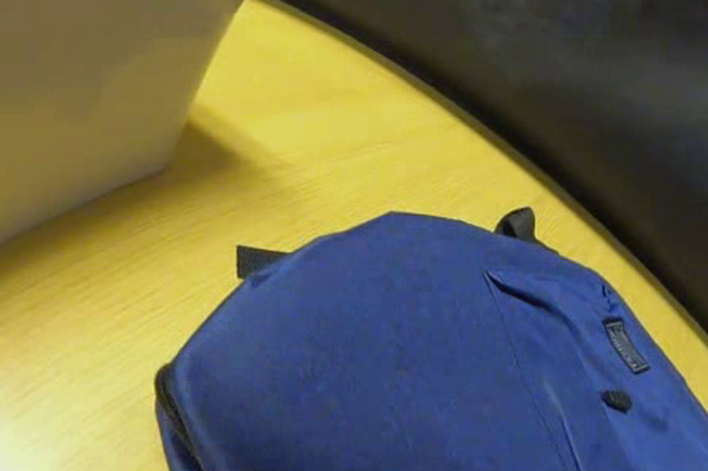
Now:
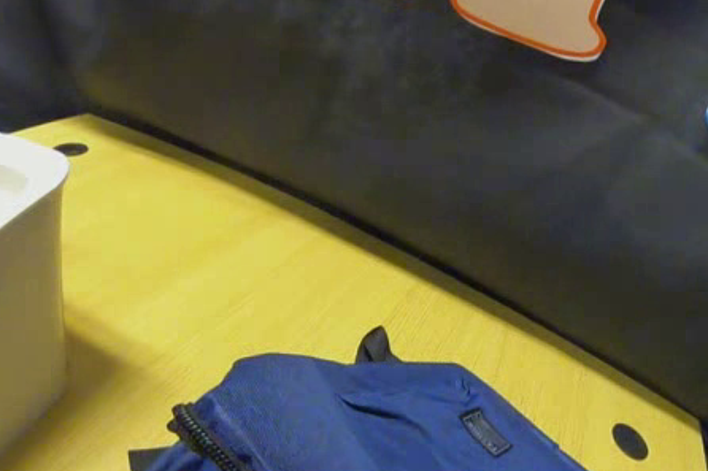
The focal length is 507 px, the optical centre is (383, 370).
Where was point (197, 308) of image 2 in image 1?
[334, 139]
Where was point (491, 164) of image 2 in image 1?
[664, 94]
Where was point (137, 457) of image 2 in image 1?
[246, 255]
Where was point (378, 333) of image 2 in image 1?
[524, 213]
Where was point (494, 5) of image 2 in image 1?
out of view
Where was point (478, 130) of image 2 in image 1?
[661, 60]
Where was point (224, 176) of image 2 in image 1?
[368, 47]
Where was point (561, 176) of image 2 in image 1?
out of view
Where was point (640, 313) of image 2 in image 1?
out of view
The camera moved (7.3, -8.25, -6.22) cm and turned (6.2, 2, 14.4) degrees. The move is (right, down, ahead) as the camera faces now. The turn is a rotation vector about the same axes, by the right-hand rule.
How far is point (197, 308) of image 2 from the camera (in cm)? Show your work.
Same point in image 1: (334, 139)
Lens distortion: too large to triangulate
Estimated depth ≈ 43.2 cm
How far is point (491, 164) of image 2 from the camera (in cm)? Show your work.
Same point in image 1: (664, 94)
Lens distortion: too large to triangulate
Estimated depth ≈ 48.4 cm
